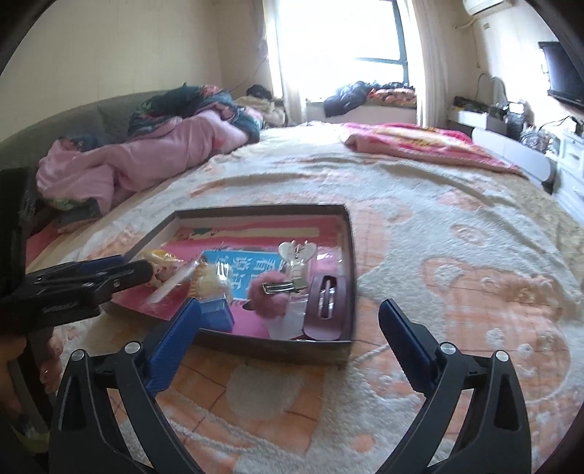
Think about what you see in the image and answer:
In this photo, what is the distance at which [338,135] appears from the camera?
1101mm

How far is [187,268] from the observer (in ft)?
0.822

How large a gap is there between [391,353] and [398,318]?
103 mm

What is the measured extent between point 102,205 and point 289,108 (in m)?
2.322

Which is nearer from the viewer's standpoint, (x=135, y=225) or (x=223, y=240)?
(x=223, y=240)

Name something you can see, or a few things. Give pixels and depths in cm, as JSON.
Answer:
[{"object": "dark maroon clip", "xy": [325, 302], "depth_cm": 18.4}, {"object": "fluffy pink clip", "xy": [273, 291], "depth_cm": 17.1}]

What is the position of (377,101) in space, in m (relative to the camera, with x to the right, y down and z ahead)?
(1.057, -1.665, 2.186)

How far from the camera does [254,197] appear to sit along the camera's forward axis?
0.481 meters

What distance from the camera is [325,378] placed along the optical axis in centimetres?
15.0

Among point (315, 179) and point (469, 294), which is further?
point (315, 179)

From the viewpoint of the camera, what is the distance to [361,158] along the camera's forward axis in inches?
23.98

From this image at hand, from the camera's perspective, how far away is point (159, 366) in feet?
0.200

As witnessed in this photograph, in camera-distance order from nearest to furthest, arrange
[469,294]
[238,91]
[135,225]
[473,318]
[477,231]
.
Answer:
[473,318] < [469,294] < [477,231] < [135,225] < [238,91]

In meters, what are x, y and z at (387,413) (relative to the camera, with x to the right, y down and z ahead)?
(0.070, 0.124, 0.113)

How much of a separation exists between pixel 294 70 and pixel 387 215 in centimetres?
255.2

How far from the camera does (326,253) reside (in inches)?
11.18

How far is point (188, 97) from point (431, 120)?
252.5cm

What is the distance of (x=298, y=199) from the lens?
44.1cm
